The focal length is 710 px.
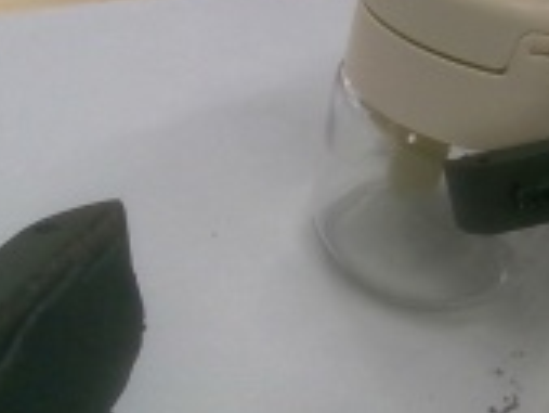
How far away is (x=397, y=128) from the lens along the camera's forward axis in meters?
0.203

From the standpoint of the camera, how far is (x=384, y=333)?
236 mm

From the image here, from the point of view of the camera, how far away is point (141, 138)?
1.005ft

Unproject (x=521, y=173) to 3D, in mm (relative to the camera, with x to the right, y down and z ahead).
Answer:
(66, -9, 183)

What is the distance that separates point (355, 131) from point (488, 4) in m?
0.060

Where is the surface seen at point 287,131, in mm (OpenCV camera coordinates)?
(7, -34, 324)

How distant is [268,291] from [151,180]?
0.072 m

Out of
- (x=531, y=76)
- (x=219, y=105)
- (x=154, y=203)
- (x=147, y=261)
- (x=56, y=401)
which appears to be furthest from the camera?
(x=219, y=105)

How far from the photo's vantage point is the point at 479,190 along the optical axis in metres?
0.186

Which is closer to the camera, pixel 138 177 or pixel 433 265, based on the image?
pixel 433 265

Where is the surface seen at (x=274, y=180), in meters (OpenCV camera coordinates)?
(0.001, -0.011, 0.295)

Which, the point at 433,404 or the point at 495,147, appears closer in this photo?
the point at 495,147

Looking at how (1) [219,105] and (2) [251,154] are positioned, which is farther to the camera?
(1) [219,105]

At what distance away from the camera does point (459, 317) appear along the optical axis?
0.246 m

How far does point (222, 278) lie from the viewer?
0.247 m

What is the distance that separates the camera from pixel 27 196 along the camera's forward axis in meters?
0.269

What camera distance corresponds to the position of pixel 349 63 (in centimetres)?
21.3

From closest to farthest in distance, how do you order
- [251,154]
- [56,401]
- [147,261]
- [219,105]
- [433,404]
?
[56,401] < [433,404] < [147,261] < [251,154] < [219,105]

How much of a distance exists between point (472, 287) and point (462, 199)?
0.059 metres

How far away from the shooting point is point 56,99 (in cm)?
32.1

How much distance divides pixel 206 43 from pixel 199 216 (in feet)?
0.466

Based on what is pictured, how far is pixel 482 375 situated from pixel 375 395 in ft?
0.126
